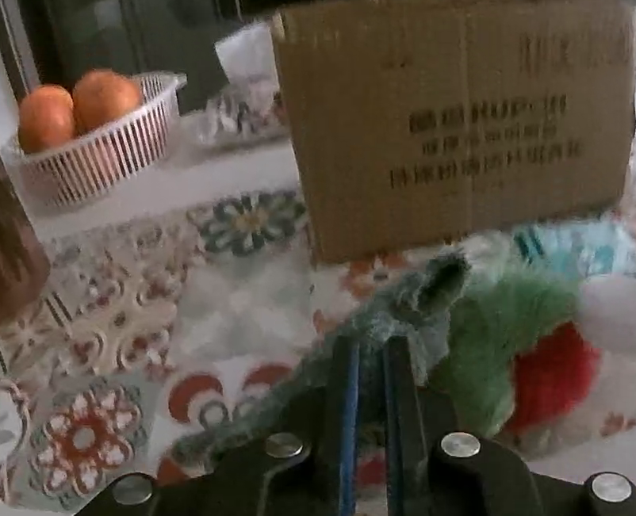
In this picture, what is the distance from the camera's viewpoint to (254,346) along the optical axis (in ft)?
0.94

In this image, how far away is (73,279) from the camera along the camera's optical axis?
0.39 meters

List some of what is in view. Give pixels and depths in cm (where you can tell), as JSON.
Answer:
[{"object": "bright green plush", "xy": [503, 331], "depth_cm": 17.4}, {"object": "red plush", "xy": [558, 371], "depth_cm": 18.0}, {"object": "grey-green plush", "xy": [415, 315]}]

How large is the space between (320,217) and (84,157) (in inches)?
12.27

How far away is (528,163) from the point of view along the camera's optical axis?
0.939 ft

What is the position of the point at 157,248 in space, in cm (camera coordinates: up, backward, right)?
(0.7, -39.7, -13.6)

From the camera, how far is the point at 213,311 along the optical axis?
0.32 metres

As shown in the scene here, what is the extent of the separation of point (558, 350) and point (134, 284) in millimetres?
303

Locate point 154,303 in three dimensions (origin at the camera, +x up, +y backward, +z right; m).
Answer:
(-0.033, -0.338, -0.119)

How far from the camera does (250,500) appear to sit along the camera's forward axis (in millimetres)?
68

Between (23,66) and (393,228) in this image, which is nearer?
(393,228)

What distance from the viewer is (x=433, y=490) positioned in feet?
0.24

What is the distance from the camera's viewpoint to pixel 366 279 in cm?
31.3

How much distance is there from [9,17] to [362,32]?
166.6 cm

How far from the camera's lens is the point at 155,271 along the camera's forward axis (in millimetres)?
371

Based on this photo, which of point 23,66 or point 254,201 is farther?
point 23,66

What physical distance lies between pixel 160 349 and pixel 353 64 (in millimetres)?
207

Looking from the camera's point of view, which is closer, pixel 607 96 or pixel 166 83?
pixel 607 96
